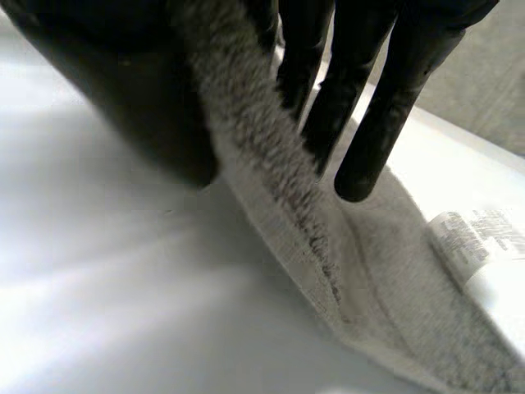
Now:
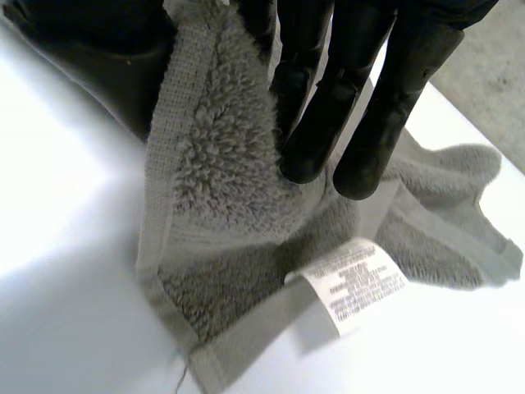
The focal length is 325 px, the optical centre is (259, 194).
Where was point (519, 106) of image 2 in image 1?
out of view
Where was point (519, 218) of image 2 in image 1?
out of view
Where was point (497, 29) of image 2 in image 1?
out of view
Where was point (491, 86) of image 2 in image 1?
out of view
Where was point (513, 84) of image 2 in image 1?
out of view
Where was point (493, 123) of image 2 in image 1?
out of view
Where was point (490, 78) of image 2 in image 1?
out of view
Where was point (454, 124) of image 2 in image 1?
out of view
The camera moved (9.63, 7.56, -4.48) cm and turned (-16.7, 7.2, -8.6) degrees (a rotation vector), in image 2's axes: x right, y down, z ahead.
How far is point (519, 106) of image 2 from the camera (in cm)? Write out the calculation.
Match in image 1: out of view, so can't triangulate
Depth by eye ≈ 53.6 cm
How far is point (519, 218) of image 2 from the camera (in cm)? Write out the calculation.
Match in image 1: out of view, so can't triangulate
Depth by eye ≈ 42.0 cm
